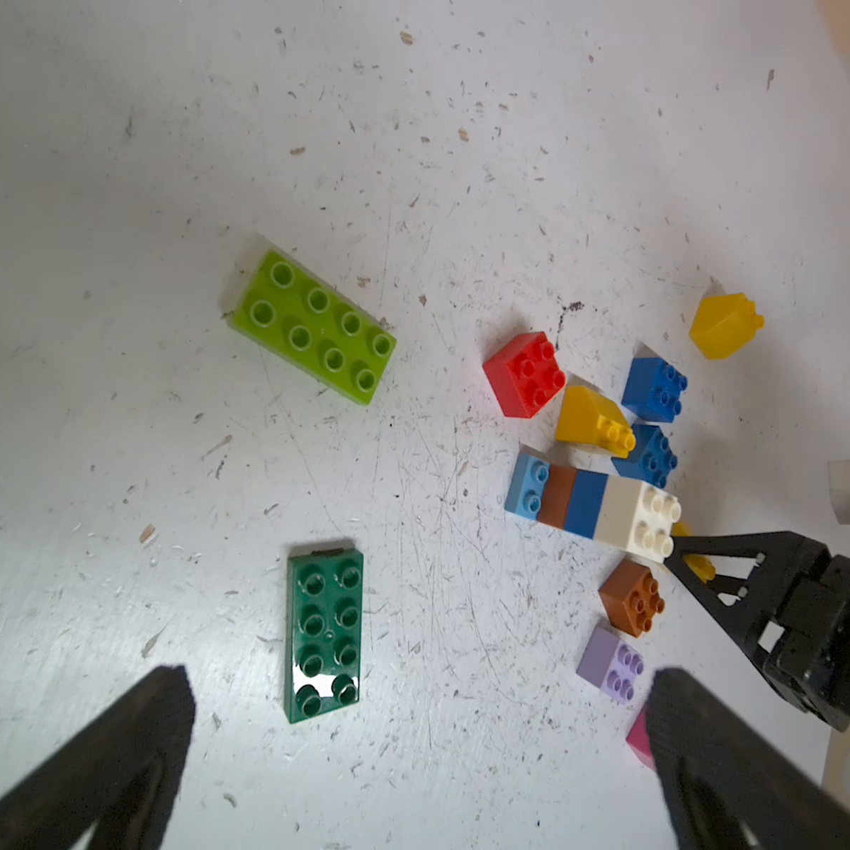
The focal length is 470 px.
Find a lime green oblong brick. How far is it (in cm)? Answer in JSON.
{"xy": [314, 324], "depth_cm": 19.1}
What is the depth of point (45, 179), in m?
0.15
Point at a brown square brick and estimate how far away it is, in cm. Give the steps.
Position in the image: (632, 596)
Edges: (612, 626), (652, 573)
Size in the image = sqrt((652 - 612)^2 + (626 - 573)^2) = 66 px
Actual size ≈ 4.1 cm
Depth = focal length * actual size / size in the image = 470 * 4.1 / 66 = 29.2 cm
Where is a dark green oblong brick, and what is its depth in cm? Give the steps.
Position in the image: (324, 635)
Edges: (288, 633), (361, 634)
Size in the image = sqrt((361 - 288)^2 + (634 - 633)^2) = 73 px
Actual size ≈ 3.2 cm
Depth = focal length * actual size / size in the image = 470 * 3.2 / 73 = 20.6 cm
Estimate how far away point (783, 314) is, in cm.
42.8
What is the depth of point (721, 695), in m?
0.41
